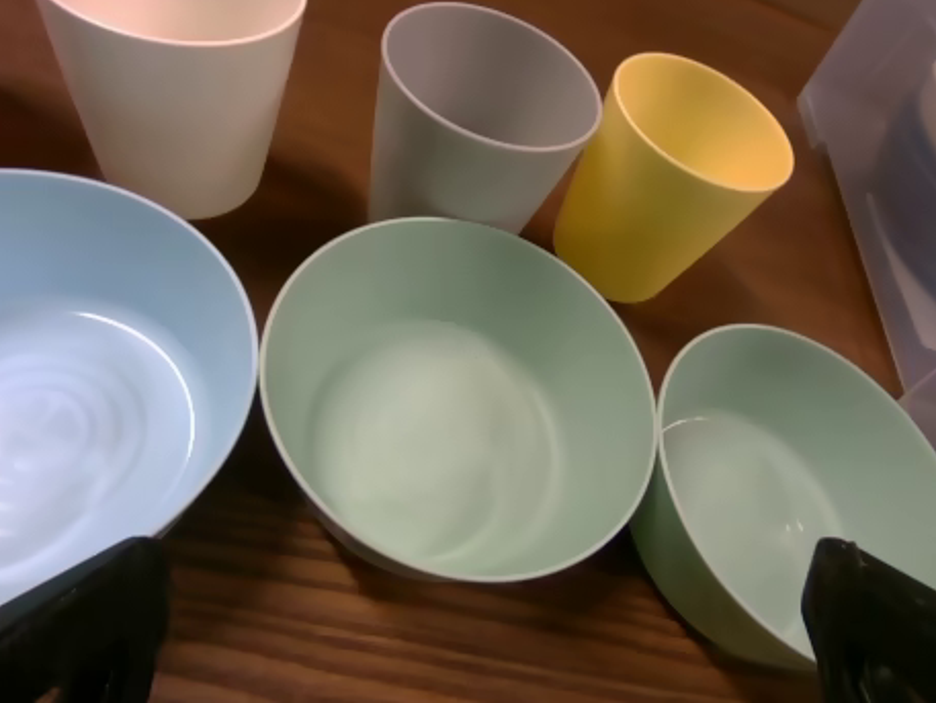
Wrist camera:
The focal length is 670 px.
> what is distance of the green bowl at x=447, y=394 to the camera
(Unit: cm) Number only.
23.8
> Is the light blue bowl at x=11, y=384 positioned to the left or right of the gripper in this frame?
left
> What is the forward (approach-axis) distance from the jaw tips to the light blue bowl at x=11, y=384, in cm? Number only.
9.6
> does the gripper need to shift right to line up with the green bowl at x=447, y=394
No
